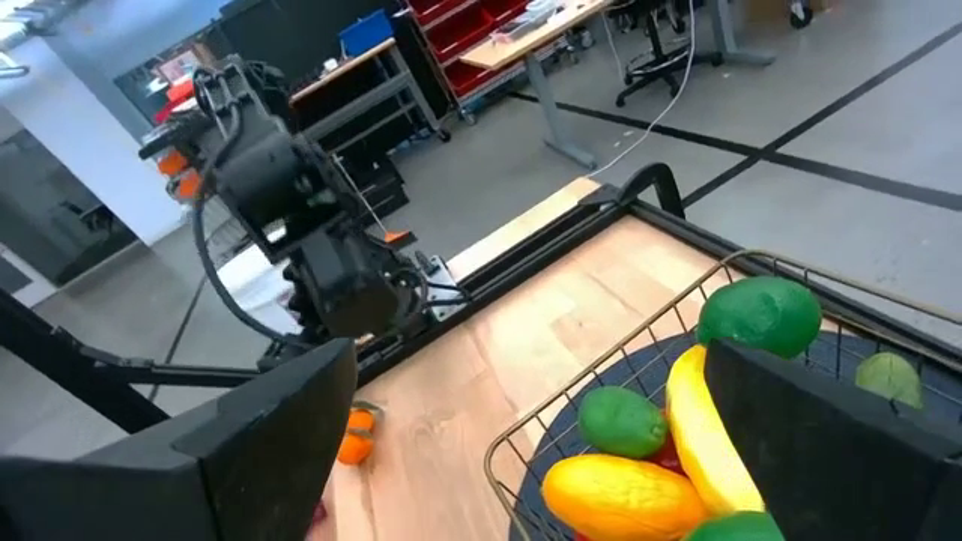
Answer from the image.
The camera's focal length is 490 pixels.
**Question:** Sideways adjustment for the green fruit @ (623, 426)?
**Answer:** right: 3.3 inches

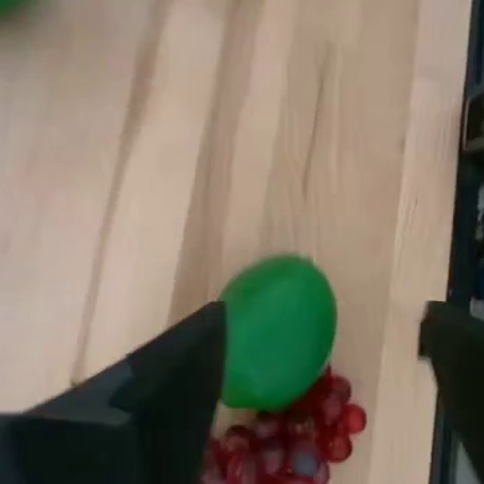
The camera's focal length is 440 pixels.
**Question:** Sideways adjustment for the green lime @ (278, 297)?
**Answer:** left: 0.5 inches

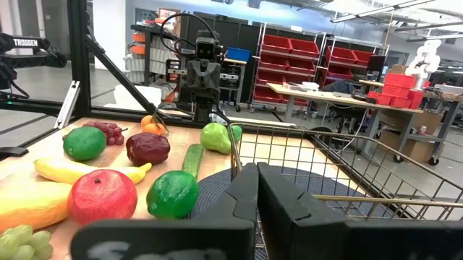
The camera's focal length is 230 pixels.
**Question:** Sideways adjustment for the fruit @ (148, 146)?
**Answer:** left: 6.9 inches

